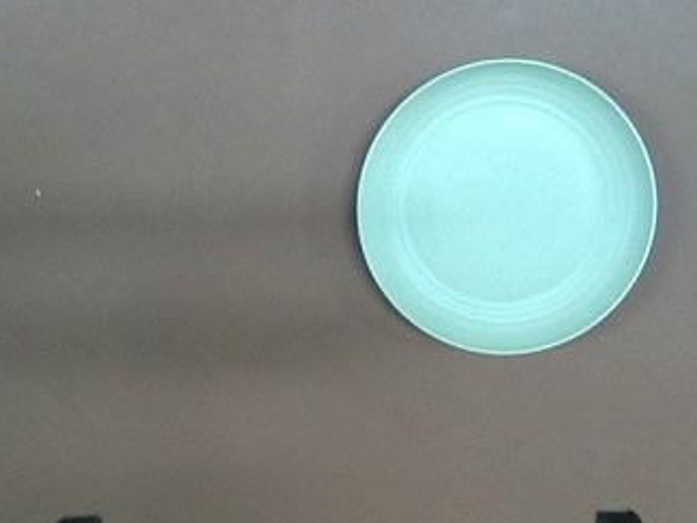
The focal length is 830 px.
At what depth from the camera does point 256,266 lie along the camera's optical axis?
2.192 ft

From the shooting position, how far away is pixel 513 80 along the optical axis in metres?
0.604

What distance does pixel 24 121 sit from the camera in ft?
2.183

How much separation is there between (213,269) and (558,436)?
30.9cm

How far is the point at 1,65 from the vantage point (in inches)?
25.91

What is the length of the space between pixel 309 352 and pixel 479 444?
157 millimetres

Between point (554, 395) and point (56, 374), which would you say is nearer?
point (554, 395)

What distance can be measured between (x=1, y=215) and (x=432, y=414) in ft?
1.256

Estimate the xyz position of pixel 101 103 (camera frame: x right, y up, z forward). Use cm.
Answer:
(-19.1, 12.3, 65.5)

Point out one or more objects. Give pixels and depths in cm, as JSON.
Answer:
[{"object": "green plate", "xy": [507, 204], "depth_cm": 62.6}]

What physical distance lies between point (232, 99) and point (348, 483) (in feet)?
1.070

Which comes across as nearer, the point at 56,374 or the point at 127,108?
the point at 127,108

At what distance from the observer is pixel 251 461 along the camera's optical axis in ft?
2.310

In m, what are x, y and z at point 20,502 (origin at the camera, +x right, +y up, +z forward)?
(-0.280, -0.206, 0.738)

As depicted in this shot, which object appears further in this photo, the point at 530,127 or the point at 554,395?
the point at 554,395

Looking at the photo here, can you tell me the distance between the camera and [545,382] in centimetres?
66.0

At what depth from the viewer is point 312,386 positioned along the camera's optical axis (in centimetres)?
68.4

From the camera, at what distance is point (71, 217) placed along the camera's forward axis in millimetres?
678
